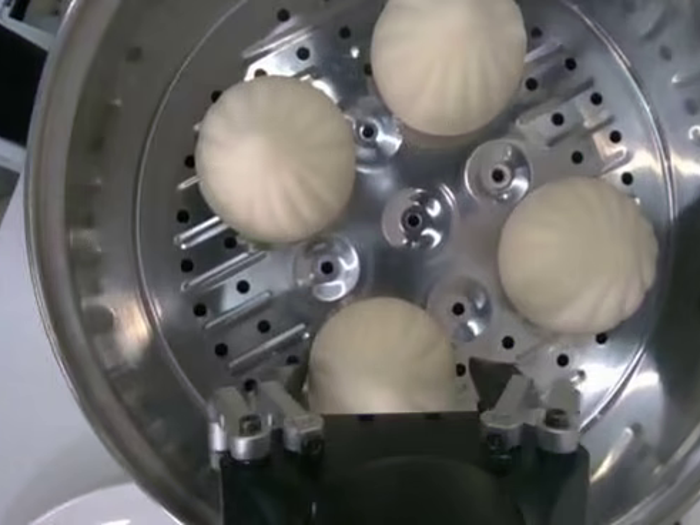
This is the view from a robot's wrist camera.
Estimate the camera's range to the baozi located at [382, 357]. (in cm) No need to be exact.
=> It's roughly 23 cm from the lens.
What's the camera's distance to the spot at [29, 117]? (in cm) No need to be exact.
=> Roughly 82 cm.
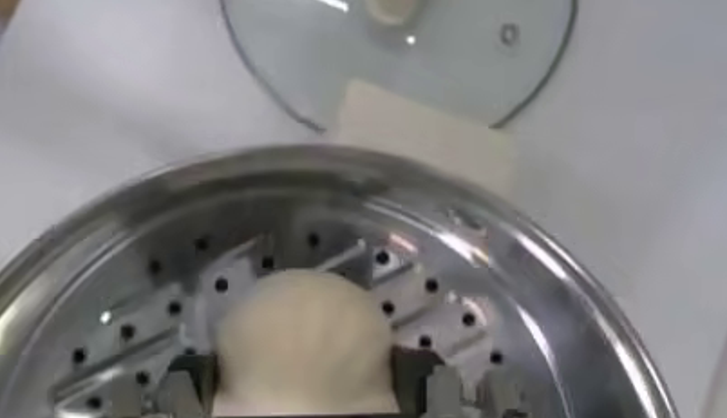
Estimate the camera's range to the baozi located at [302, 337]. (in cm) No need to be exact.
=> It's roughly 22 cm from the lens.
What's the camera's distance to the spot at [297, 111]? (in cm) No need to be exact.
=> Roughly 45 cm.
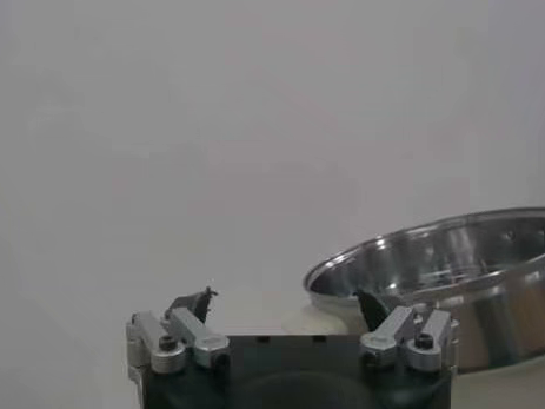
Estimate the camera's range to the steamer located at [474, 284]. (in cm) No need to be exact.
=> It's roughly 30 cm from the lens.
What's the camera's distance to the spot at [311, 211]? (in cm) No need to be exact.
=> Roughly 72 cm.
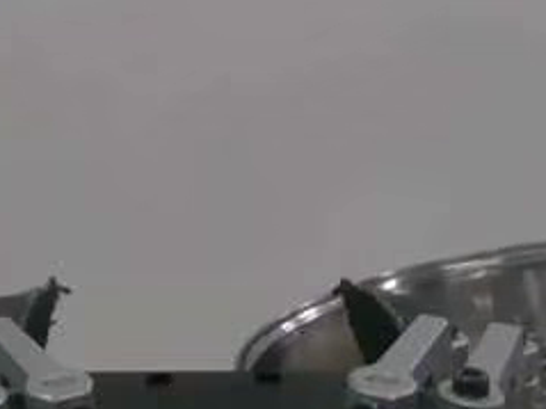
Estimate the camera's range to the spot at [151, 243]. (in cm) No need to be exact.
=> It's roughly 70 cm from the lens.
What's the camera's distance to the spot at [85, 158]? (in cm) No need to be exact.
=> Roughly 67 cm.
